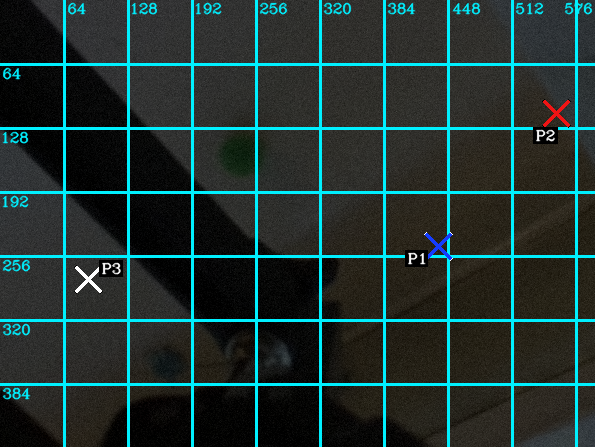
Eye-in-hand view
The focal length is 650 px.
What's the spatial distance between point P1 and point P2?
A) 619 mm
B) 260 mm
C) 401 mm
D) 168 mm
D) 168 mm
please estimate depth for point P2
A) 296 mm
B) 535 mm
B) 535 mm
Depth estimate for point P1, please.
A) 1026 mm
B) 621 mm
B) 621 mm
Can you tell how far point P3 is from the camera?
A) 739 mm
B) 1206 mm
A) 739 mm
